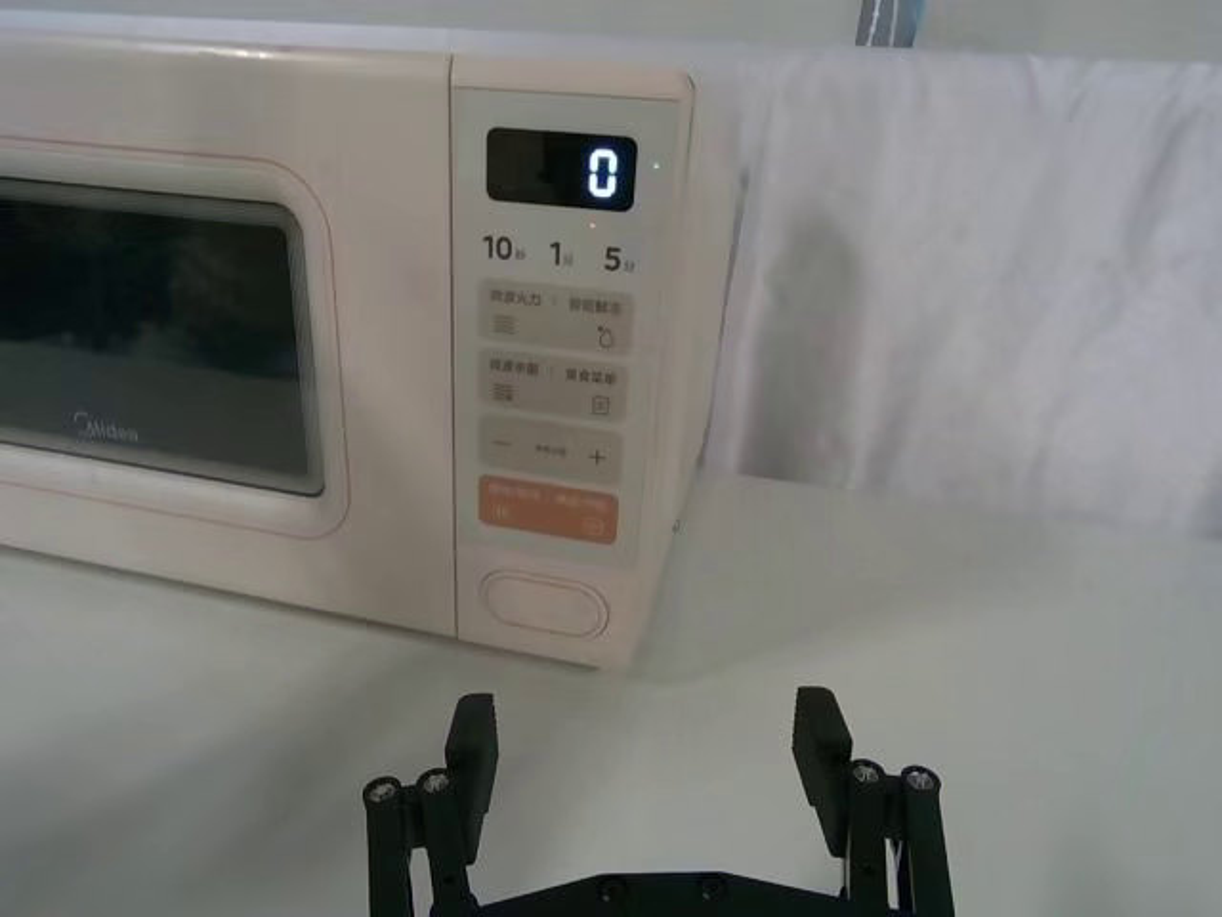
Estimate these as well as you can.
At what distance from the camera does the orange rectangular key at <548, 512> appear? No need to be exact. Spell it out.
Three hundred six millimetres
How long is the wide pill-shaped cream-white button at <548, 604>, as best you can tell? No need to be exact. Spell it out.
Fifty-six millimetres
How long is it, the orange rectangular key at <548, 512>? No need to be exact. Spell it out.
Fifty-eight millimetres
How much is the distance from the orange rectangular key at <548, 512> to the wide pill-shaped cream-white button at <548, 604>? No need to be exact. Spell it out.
Forty-five millimetres
